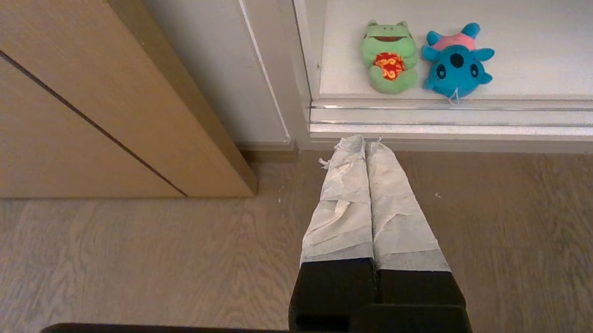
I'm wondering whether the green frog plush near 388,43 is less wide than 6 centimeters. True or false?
false
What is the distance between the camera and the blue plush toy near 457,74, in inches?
27.8 inches
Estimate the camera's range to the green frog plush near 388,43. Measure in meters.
0.751 meters
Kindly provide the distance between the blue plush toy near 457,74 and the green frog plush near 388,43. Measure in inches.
6.6 inches
